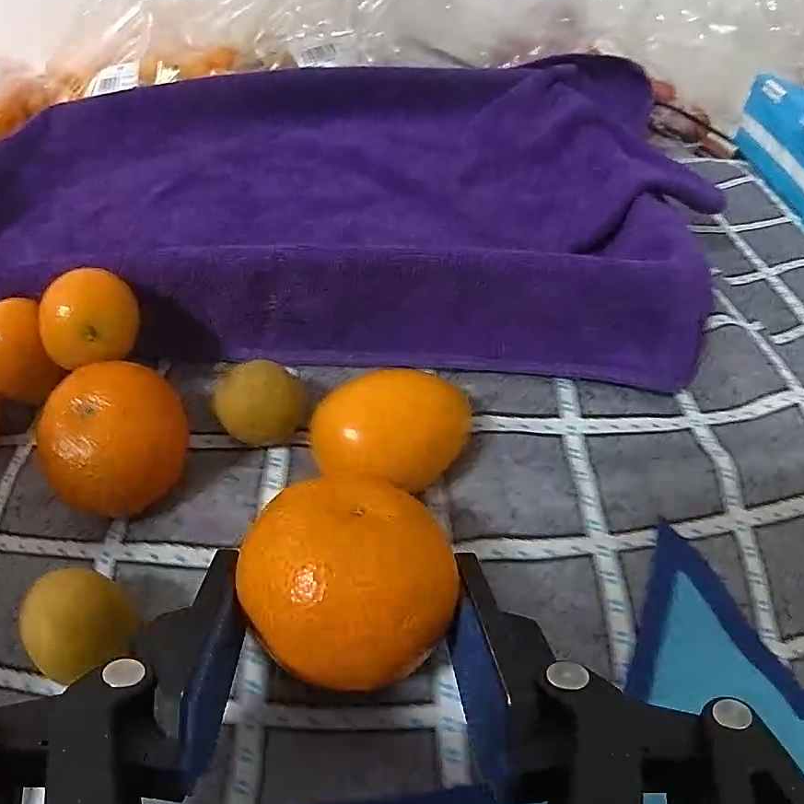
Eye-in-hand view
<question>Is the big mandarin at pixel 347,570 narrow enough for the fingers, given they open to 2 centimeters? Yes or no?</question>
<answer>No</answer>
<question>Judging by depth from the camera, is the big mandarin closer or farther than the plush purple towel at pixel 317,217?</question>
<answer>Closer</answer>
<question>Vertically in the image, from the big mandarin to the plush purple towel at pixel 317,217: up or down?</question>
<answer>Up</answer>
